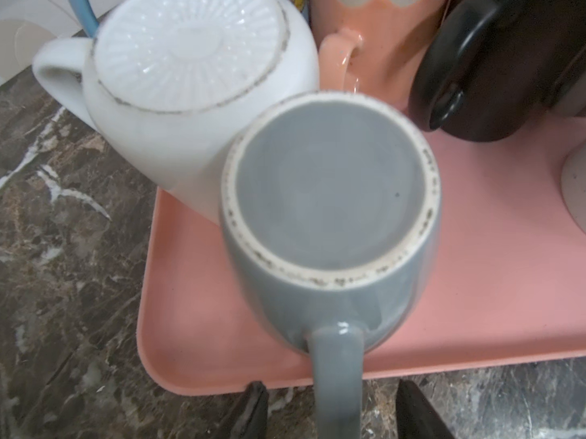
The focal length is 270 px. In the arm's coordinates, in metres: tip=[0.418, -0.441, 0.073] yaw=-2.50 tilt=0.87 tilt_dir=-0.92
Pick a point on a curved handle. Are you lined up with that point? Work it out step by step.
Curved handle: pixel (336, 343)
Spot straight below the gripper: (330, 398)
Gap right in the image ≈ 0.002 m
Gap up in the image ≈ 0.015 m
Image right, in the arm's axes = (cos(yaw), sin(yaw)) = (cos(-2.50), sin(-2.50)) = (-0.801, -0.598)
Image up, in the arm's axes = (-sin(yaw), cos(yaw)) = (0.598, -0.801)
Move = gap right × image right + gap up × image up = 0.002 × (-0.801, -0.598) + 0.015 × (0.598, -0.801) = (0.007, -0.013) m
Target = tip + move = (0.418, -0.441) + (0.007, -0.013) = (0.425, -0.454) m
Length of the move = √(0.007² + (-0.013)²) = 0.015 m
Lined up (within 0.02 m)? 0.015 < 0.02, so yes
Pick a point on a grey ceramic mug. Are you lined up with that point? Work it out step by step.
Grey ceramic mug: pixel (331, 214)
Spot straight below the gripper: (330, 398)
Gap right in the image ≈ 0.001 m
Gap up in the image ≈ 0.040 m
Image right, in the arm's axes = (cos(yaw), sin(yaw)) = (cos(-2.50), sin(-2.50)) = (-0.801, -0.598)
Image up, in the arm's axes = (-sin(yaw), cos(yaw)) = (0.598, -0.801)
Move = gap right × image right + gap up × image up = 0.001 × (-0.801, -0.598) + 0.040 × (0.598, -0.801) = (0.023, -0.033) m
Target = tip + move = (0.418, -0.441) + (0.023, -0.033) = (0.441, -0.474) m
Length of the move = √(0.023² + (-0.033)²) = 0.040 m
Lined up (within 0.02 m)? 0.040 ≥ 0.02, so no
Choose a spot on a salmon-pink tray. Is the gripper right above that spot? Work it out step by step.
Salmon-pink tray: pixel (527, 296)
Spot straight below the gripper: (330, 398)
Gap right in the image ≈ 0.115 m
Gap up in the image ≈ 0.043 m
Image right, in the arm's axes = (cos(yaw), sin(yaw)) = (cos(-2.50), sin(-2.50)) = (-0.801, -0.598)
Image up, in the arm's axes = (-sin(yaw), cos(yaw)) = (0.598, -0.801)
Move = gap right × image right + gap up × image up = 0.115 × (-0.801, -0.598) + 0.043 × (0.598, -0.801) = (-0.066, -0.103) m
Target = tip + move = (0.418, -0.441) + (-0.066, -0.103) = (0.352, -0.544) m
Length of the move = √((-0.066)² + (-0.103)²) = 0.122 m
Lined up (within 0.02 m)? 0.122 ≥ 0.02, so no
